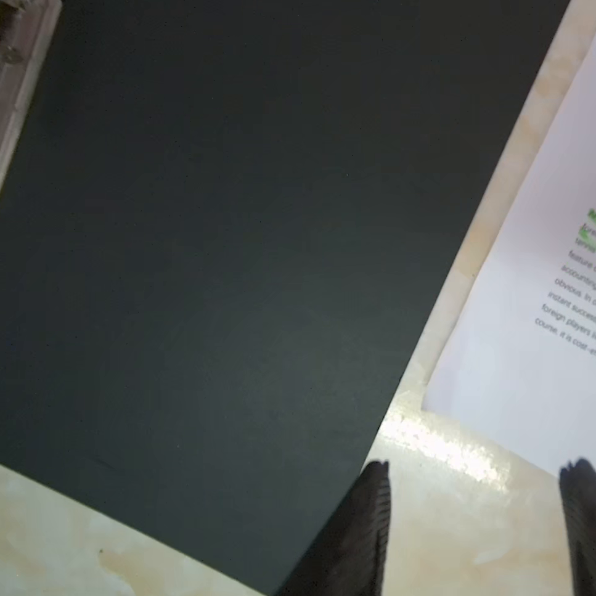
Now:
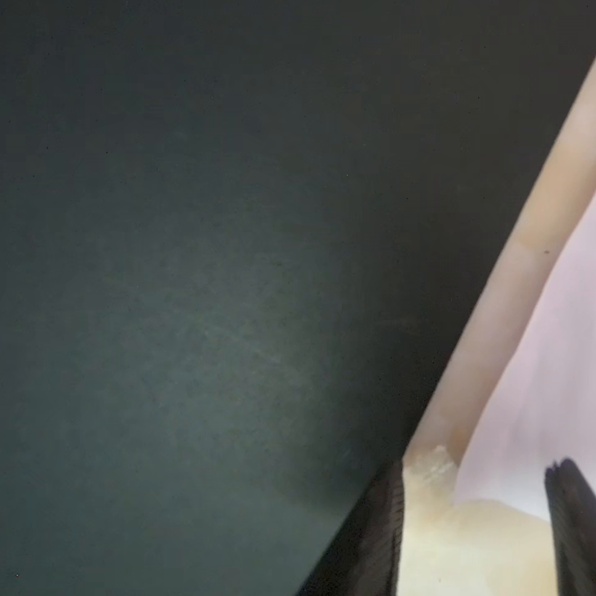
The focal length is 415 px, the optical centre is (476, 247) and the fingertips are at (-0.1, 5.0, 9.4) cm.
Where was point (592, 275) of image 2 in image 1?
[496, 288]
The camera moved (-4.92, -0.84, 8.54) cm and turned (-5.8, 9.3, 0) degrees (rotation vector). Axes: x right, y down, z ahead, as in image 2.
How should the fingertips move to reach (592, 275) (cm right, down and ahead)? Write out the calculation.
Same point in image 1: (496, 288)
Lens distortion: small
With the camera's turn undone = (496, 288) rotated by (5.8, -9.3, 0) degrees = (428, 246)
Shift in x = 428 - 592 = -164 px
Pixels from centre = 428 - 476 = -48 px
Depth = (focal length * move right - pixels from centre * move ahead) / shift = (415 * (-4.92) - (-48) * 8.54) / (-164) = (-2041.8 - (-409.92)) / (-164) = -1631.88 / (-164) = 10.0 cm
Right of the camera = (x - centre x) * depth / focal length = (592 - 476) * 10.0 / 415 = 2.8 cm
Down from the camera = (y - centre y) * depth / focal length = (275 - 247) * 10.0 / 415 = 0.7 cm
Offset = (right, down, depth) - fingertips = (2.8, 0.7, 10.0) - (-0.1, 5.0, 9.4) = (2.9, -4.3, 0.6) cm
Would closing now pinch that exact spot? no
